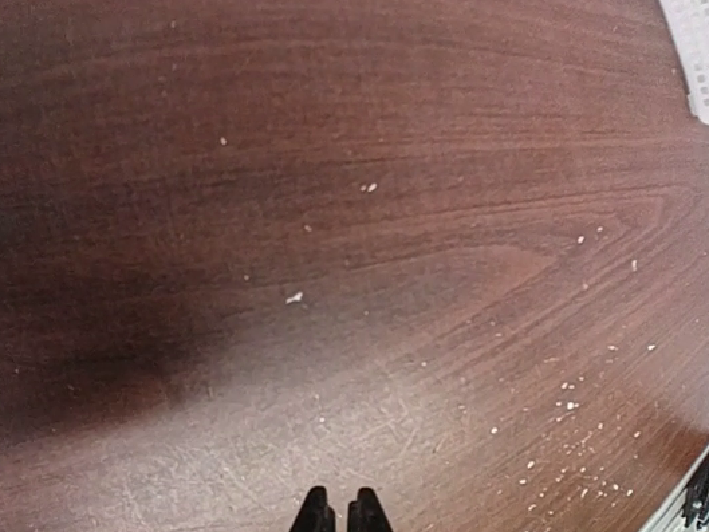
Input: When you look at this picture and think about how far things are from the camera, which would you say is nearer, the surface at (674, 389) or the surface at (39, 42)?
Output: The surface at (39, 42).
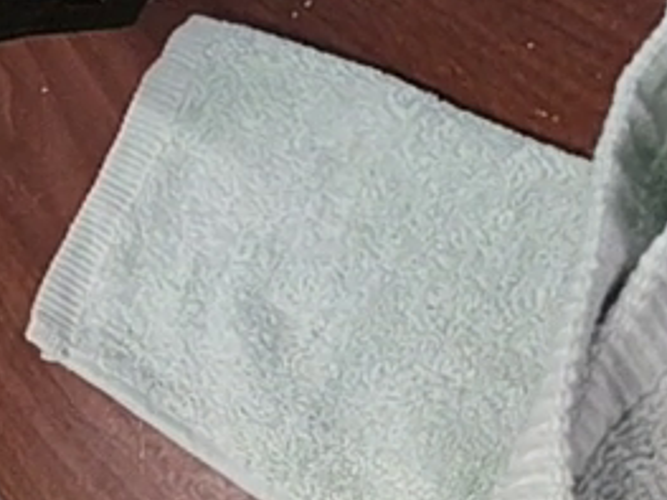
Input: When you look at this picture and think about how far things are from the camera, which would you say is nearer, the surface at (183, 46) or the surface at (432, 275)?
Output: The surface at (432, 275).
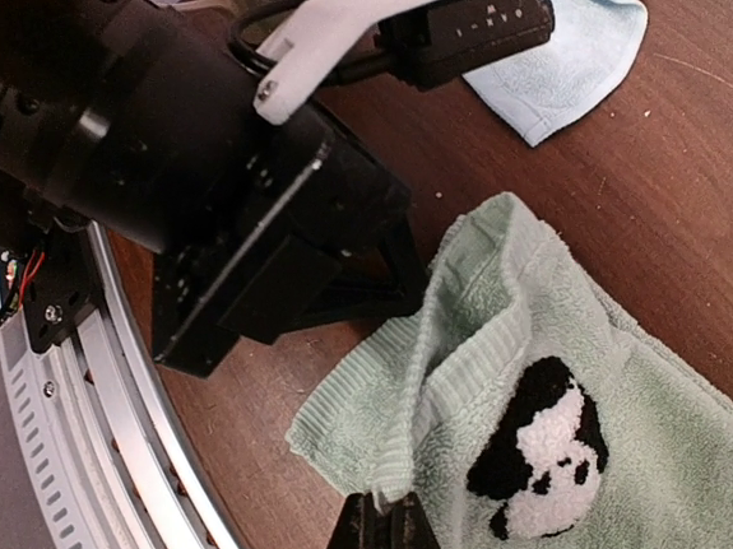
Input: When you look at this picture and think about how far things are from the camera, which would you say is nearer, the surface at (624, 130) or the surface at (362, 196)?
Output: The surface at (362, 196).
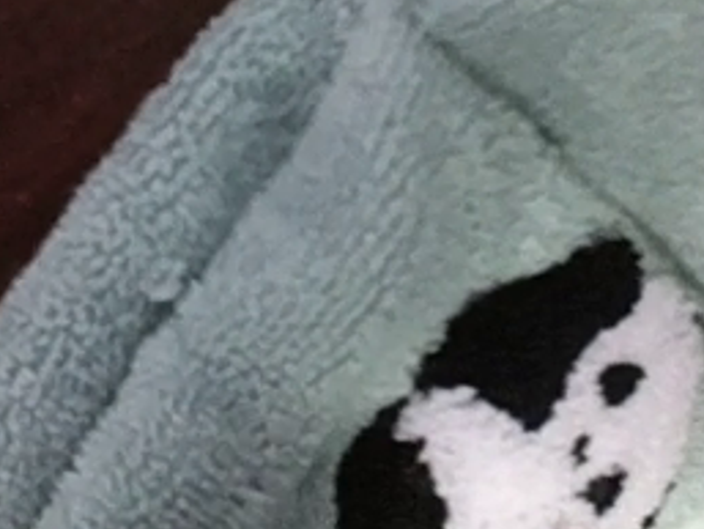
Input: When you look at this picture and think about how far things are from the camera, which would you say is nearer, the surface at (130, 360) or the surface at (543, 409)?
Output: The surface at (130, 360).
